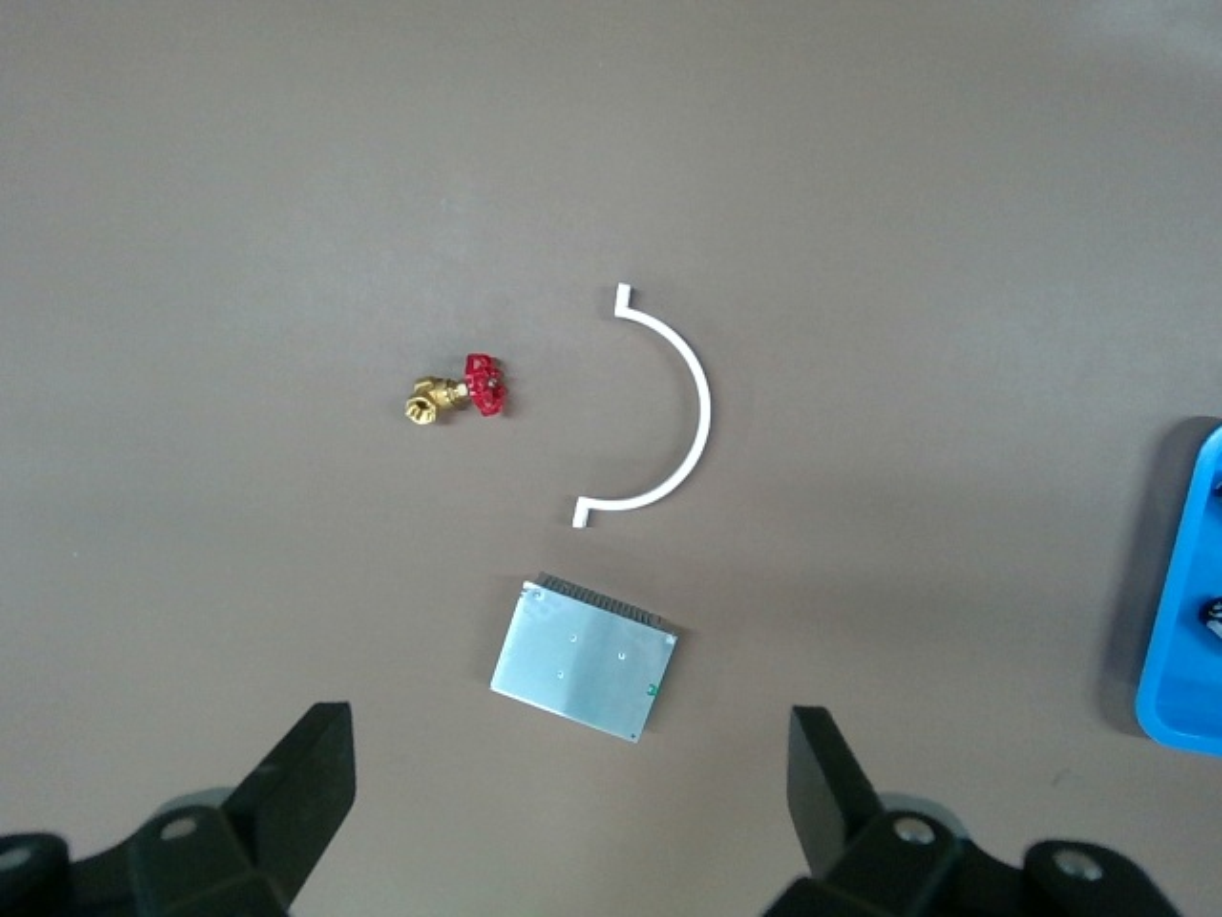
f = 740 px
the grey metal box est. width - 13 centimeters
